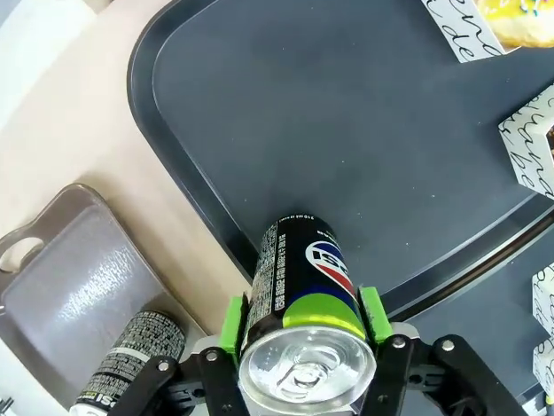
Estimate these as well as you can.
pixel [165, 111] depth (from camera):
20 cm.
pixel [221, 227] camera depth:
22 cm.
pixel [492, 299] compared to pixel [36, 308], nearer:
Pixel [492, 299].
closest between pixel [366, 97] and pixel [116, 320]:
Pixel [366, 97].
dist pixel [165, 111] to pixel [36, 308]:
26 cm.
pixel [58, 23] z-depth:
18 cm.
